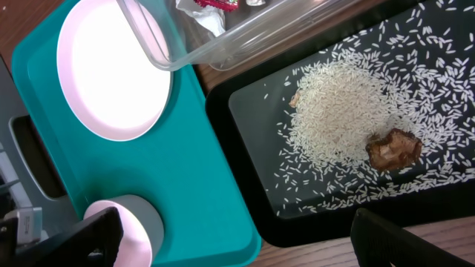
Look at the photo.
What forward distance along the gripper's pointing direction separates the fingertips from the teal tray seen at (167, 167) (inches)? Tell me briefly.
8.4 inches along the approach axis.
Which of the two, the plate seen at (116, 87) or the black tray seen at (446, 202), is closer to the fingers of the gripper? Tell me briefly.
The black tray is nearer.
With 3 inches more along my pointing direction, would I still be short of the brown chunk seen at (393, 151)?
Yes.
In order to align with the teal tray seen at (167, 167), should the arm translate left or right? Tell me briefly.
It's left for the teal tray seen at (167, 167).
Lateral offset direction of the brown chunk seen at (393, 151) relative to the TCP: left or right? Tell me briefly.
I'd say right.
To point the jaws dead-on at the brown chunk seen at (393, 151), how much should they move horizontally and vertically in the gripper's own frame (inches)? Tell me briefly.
Shift 5.7 inches to the right and 1.4 inches down.
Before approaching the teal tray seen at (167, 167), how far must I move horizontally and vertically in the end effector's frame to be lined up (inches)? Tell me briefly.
Go 3.8 inches to the left and 4.4 inches down.
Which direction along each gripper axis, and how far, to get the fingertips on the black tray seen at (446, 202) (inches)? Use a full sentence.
It's 8.0 inches to the right, 3.4 inches down and 4.4 inches forward.
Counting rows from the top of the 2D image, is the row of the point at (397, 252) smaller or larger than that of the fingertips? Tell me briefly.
The row number is larger for the point at (397, 252).
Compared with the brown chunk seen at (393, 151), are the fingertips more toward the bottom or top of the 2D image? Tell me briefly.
The fingertips are closer to the bottom edge than the brown chunk seen at (393, 151).
